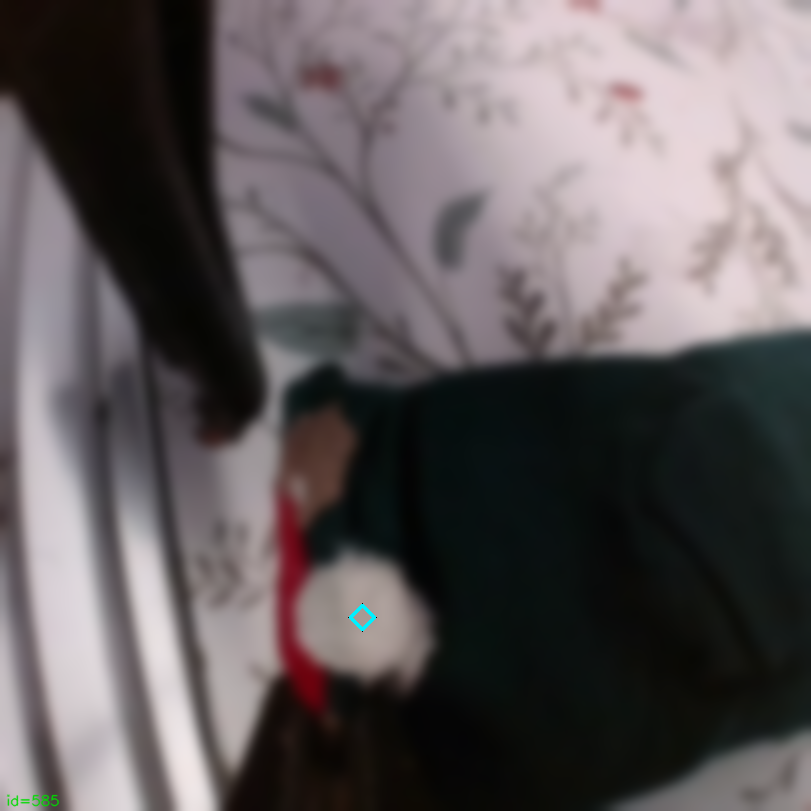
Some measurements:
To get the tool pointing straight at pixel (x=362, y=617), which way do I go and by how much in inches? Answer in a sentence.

Move the gripper 0.2 inches right and 1.1 inches up.

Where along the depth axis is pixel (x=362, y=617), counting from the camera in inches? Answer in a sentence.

I'd estimate 3.0 inches.

